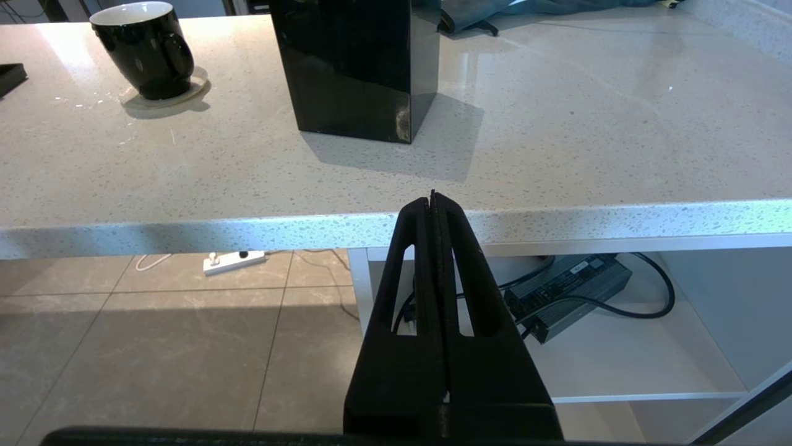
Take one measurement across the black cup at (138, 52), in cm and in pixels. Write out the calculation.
Actual size ≈ 8.3 cm
Opposite edges: (114, 63), (182, 35)
Apparent size = √((182 - 114)² + (63 - 35)²) = 74 px
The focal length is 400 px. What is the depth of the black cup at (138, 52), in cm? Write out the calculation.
Distance = focal length · actual size / apparent size = 400 · 8.3 / 74 = 44.9 cm
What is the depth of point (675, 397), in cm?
56.9
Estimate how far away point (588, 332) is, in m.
0.634
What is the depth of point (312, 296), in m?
1.247
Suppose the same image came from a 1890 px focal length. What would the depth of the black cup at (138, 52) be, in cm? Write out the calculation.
Distance = focal length · actual size / apparent size = 1890 · 8.3 / 74 = 212.0 cm
